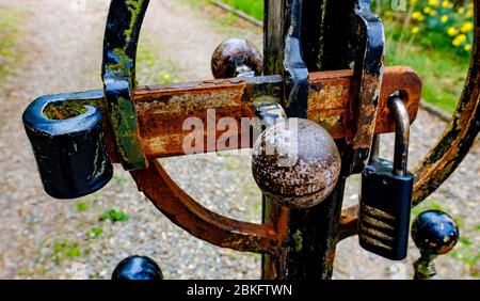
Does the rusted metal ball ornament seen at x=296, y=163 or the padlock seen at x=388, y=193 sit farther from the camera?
The padlock
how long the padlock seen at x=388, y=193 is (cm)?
8.1 cm
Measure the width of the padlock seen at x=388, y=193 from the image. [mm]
25 mm
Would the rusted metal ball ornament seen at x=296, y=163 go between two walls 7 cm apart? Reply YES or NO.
YES
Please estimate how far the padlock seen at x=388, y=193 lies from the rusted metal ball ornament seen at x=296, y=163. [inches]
3.7 in
